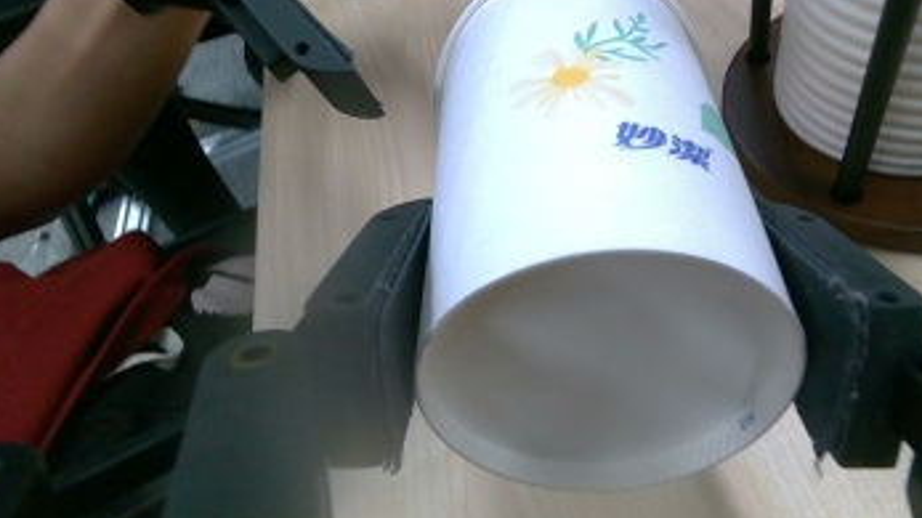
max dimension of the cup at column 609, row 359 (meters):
0.08
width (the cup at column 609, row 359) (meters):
0.04
